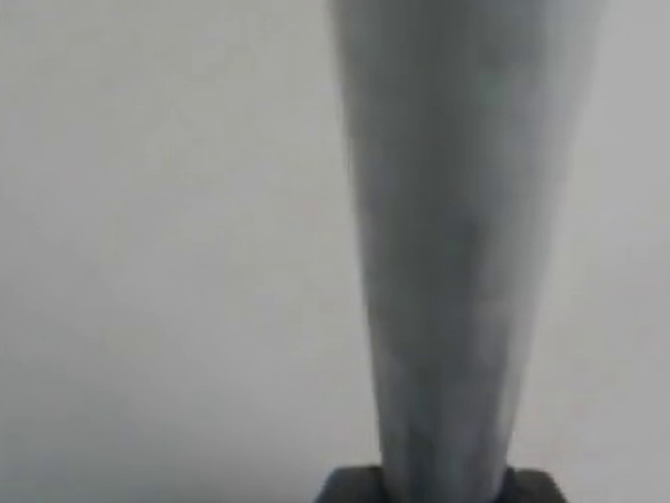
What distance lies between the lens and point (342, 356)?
0.140 meters

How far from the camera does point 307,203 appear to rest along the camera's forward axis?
0.419ft

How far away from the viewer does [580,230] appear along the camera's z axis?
13.2cm

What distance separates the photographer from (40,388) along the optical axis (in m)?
0.139

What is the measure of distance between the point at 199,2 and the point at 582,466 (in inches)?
3.65

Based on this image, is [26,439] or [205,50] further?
[26,439]

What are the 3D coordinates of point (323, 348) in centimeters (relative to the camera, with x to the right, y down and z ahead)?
(-0.2, 1.4, 13.9)

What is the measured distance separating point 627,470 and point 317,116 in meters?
0.080

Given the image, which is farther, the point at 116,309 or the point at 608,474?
the point at 608,474

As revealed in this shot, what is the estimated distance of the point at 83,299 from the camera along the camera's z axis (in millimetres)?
133

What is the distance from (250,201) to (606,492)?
7.8cm

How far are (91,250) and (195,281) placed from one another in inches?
0.54

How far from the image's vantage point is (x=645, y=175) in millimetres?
128

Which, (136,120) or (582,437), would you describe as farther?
(582,437)

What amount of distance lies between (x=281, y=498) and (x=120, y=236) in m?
0.050

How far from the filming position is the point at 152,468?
147 mm

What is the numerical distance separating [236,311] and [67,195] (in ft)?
0.087

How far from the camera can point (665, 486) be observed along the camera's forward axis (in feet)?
0.514

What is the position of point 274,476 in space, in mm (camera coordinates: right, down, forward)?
(-9, 35, 150)

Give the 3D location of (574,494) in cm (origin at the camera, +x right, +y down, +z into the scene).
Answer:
(4.0, 4.0, 15.6)

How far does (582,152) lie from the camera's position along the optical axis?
126mm
